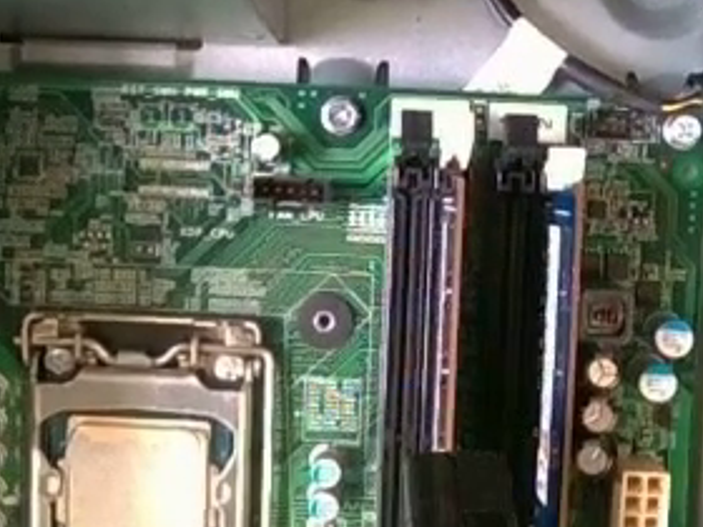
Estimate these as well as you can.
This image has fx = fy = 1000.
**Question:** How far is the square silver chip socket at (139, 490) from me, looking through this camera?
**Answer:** 21.1 centimeters.

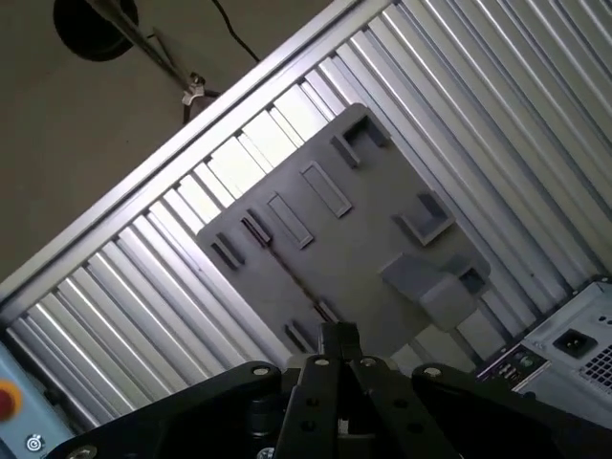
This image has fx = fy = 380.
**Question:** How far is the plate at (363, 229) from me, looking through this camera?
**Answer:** 36.5 centimeters.

